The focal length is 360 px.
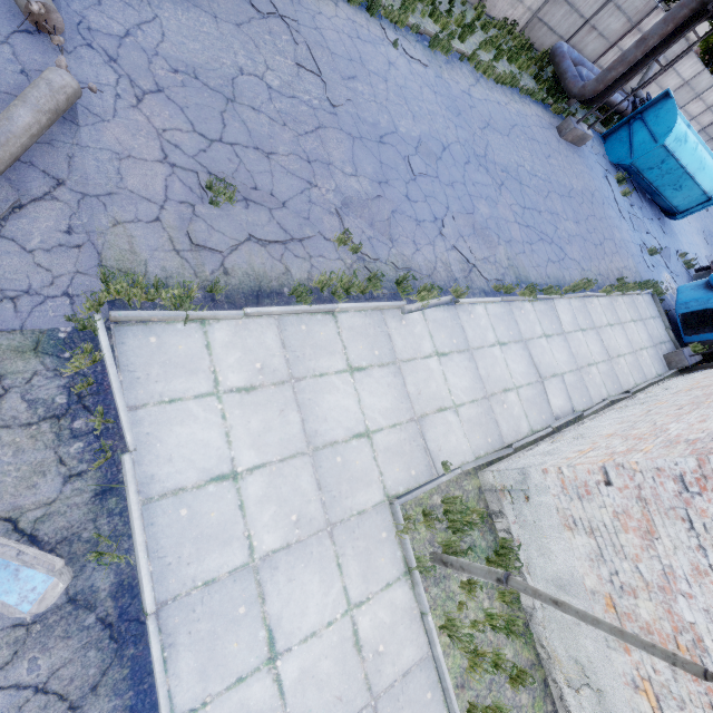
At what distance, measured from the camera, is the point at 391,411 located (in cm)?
575

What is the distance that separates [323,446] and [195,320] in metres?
2.38

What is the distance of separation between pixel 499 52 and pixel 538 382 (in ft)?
45.1

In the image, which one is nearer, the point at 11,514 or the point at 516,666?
the point at 11,514

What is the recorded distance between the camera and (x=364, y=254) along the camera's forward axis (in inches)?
255

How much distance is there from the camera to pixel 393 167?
793 centimetres

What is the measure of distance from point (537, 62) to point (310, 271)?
17835mm

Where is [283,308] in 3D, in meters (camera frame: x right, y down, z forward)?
(-1.05, -0.70, 5.15)

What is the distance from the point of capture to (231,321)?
4.83 meters

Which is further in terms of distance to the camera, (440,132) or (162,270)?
(440,132)

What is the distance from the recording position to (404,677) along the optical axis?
14.8ft

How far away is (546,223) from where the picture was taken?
37.0 feet

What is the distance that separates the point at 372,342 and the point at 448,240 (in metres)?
3.70

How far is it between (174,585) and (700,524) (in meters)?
5.67

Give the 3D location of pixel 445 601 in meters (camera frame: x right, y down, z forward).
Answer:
(1.28, 3.54, 5.17)

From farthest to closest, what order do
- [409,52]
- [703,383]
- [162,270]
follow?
1. [409,52]
2. [703,383]
3. [162,270]

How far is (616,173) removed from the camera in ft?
56.4

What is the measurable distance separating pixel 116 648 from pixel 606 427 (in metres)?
8.09

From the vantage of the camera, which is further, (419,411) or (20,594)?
(419,411)

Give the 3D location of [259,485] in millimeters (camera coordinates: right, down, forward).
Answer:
(-1189, 1569, 4348)

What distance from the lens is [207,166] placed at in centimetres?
541

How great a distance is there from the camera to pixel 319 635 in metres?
4.17

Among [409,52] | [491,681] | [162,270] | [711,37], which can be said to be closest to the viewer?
[162,270]
